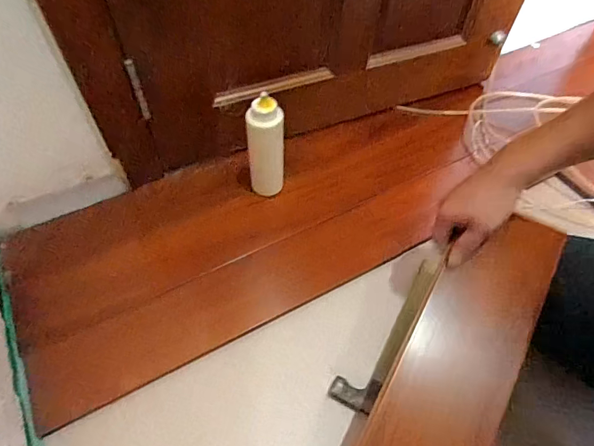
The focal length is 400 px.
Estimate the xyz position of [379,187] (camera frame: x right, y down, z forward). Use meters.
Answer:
(0.170, -0.073, 0.839)

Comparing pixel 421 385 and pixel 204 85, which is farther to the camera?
pixel 204 85

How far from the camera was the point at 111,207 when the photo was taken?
76.7 centimetres

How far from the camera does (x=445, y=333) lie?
50.8cm

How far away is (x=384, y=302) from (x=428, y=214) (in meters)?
0.207

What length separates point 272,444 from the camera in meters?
0.563

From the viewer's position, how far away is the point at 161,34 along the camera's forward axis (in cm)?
65.7

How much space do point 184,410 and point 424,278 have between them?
442 millimetres

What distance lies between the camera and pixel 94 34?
1.972 feet

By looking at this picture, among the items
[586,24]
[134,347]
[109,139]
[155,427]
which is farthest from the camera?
[586,24]

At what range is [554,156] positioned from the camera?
0.470m

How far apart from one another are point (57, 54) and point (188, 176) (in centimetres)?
29.4

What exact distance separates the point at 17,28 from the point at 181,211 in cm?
36.4

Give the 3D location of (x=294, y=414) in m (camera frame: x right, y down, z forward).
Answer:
(-0.003, 0.283, 0.590)

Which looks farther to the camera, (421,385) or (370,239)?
(370,239)

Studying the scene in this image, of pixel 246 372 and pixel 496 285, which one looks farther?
pixel 246 372

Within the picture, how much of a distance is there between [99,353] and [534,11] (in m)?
1.323

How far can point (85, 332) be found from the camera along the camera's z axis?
63.5 cm

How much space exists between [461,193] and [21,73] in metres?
0.651

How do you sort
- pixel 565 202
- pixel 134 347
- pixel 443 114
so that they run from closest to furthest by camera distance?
pixel 134 347, pixel 565 202, pixel 443 114

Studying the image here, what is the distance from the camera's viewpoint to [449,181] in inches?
33.71

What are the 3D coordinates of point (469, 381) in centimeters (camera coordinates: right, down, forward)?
(21.1, 19.4, 49.3)

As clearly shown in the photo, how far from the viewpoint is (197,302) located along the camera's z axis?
666 millimetres
